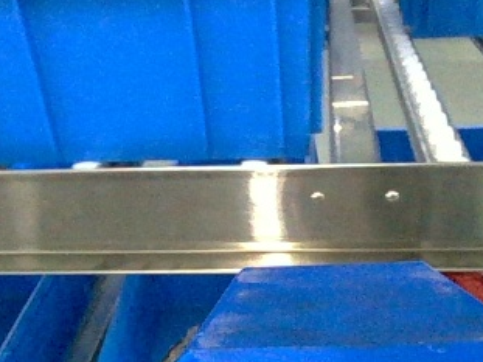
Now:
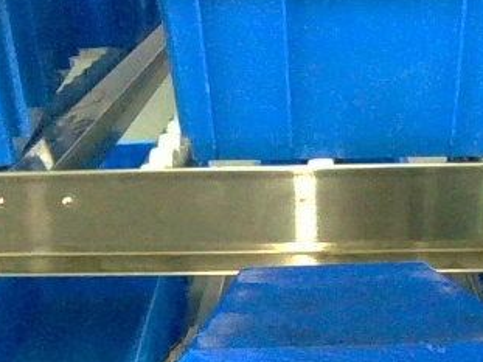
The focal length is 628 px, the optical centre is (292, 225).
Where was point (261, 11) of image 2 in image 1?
out of view
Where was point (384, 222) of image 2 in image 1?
[127, 222]
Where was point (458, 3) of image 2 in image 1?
[183, 11]
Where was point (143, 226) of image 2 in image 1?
out of view
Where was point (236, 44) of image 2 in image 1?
out of view
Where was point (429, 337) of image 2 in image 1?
on the gripper
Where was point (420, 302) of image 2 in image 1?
on the gripper
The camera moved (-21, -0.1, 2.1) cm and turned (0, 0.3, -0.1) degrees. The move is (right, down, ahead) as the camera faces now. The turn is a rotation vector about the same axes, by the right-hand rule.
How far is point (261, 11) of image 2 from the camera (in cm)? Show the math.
Same point in image 1: out of view, so can't triangulate
Estimated depth ≈ 46.8 cm
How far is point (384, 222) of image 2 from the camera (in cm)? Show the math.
Same point in image 1: (127, 222)
Lens distortion: small
With the camera's turn undone = (127, 222) rotated by (0, -0.3, 0.1) degrees = (123, 222)
Disparity in x = 123 - 384 = -261 px
Pixels from centre = 123 - 292 = -169 px
Depth = (focal length * move right - pixels from centre * move ahead) / disparity = (628 * (-21) - (-169) * 2.1) / (-261) = (-13188 - (-354.9)) / (-261) = -12833.1 / (-261) = 49.2 cm
